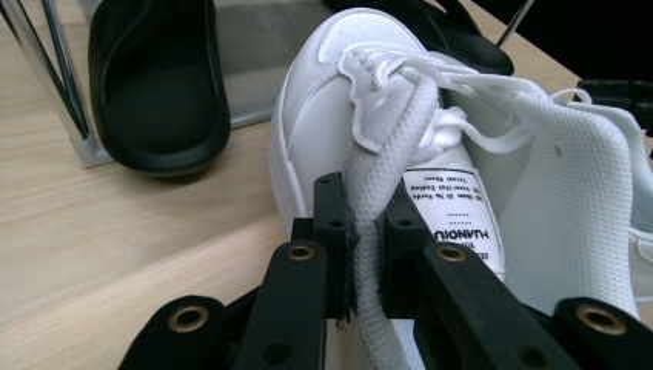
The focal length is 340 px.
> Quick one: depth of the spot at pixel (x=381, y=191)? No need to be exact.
around 0.09 m
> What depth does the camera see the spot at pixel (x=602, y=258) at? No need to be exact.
around 0.08 m
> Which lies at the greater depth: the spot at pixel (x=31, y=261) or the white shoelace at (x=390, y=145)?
the spot at pixel (x=31, y=261)
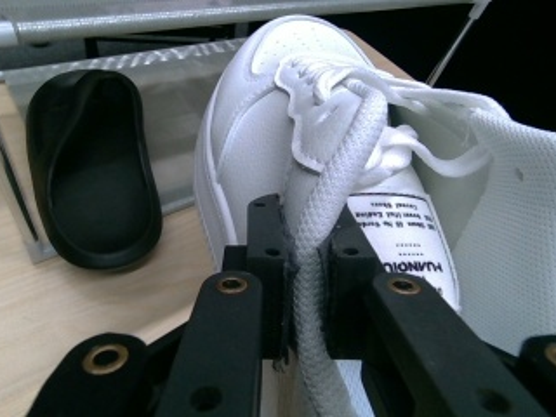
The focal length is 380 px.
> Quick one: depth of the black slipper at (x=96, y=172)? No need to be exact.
around 0.33 m
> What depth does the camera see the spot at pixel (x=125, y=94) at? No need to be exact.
around 0.39 m
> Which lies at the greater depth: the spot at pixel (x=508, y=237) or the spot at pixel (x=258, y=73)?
the spot at pixel (x=258, y=73)
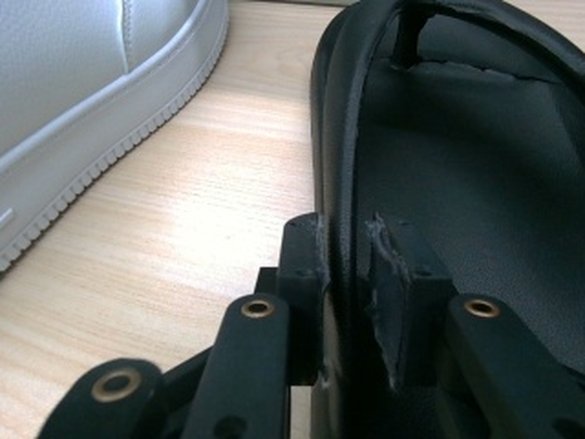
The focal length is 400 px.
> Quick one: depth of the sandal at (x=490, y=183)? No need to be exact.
around 0.16 m
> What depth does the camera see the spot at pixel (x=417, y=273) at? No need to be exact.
around 0.07 m
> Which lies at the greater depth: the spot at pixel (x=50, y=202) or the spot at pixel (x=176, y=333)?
the spot at pixel (x=50, y=202)
